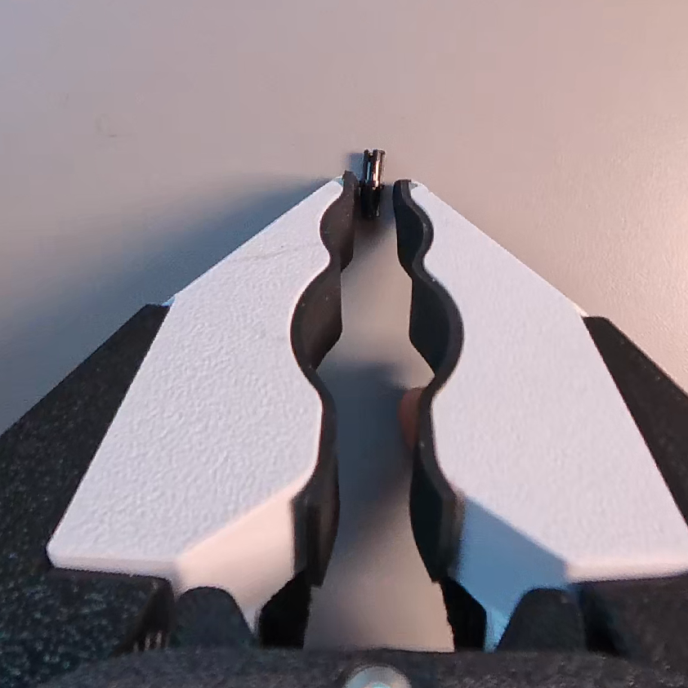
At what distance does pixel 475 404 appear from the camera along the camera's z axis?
0.081 metres

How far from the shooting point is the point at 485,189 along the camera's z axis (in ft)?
0.493

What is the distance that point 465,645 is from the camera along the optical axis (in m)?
0.158

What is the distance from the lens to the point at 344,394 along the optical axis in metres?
0.156

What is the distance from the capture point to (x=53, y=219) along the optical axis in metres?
0.156

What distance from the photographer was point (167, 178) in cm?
15.3

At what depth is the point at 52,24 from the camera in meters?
0.151
